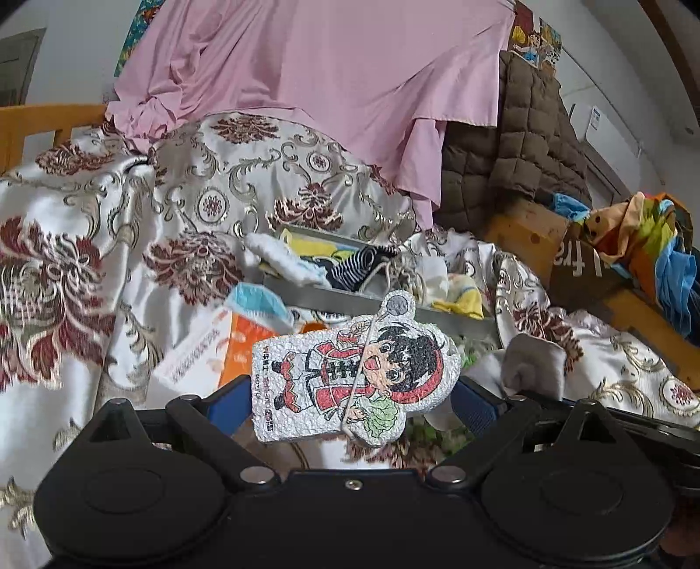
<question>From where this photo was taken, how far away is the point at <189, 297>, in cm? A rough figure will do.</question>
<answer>32</answer>
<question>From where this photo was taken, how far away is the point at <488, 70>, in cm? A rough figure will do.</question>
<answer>75</answer>
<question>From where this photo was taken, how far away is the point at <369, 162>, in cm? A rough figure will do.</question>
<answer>105</answer>
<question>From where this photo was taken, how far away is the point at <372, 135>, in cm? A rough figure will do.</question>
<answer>104</answer>
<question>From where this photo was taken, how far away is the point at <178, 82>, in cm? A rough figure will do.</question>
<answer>78</answer>
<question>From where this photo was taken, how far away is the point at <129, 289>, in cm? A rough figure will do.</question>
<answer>29</answer>
